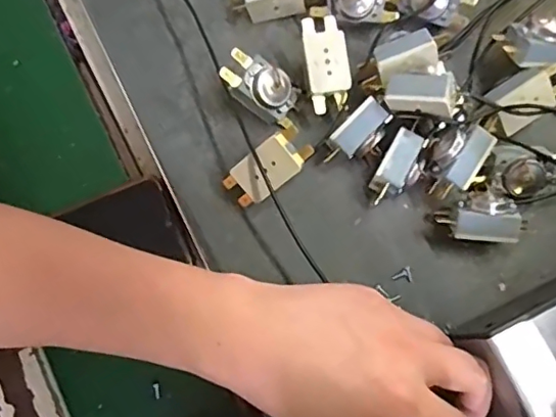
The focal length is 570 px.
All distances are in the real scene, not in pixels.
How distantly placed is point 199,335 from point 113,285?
0.050m

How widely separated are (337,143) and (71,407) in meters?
0.248

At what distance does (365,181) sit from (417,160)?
0.038 meters

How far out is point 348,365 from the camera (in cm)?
26.7

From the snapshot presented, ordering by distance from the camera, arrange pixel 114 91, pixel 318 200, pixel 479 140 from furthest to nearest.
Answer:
pixel 114 91 → pixel 318 200 → pixel 479 140

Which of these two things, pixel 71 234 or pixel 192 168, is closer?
pixel 71 234

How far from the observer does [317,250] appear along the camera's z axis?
0.373 meters

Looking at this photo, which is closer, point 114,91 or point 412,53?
point 412,53

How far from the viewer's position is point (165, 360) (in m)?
0.279

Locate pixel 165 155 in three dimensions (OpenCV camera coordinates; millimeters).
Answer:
(-75, -35, 382)

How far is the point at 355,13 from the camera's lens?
1.265ft

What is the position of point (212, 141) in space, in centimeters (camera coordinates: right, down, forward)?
(-4.4, -4.5, 38.5)

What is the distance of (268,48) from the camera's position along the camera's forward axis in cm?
40.1

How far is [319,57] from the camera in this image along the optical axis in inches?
14.29

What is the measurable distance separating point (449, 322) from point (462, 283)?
27 mm

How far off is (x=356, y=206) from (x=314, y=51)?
10.4cm

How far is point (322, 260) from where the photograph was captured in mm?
371

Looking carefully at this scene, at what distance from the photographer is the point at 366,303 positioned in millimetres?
290

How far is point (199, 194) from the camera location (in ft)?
1.238

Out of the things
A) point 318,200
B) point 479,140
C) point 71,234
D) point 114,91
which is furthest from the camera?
point 114,91

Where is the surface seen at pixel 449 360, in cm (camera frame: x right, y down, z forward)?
(8.4, 7.5, 27.9)

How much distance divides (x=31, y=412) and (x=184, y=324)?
0.172 meters

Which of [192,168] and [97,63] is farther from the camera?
[97,63]
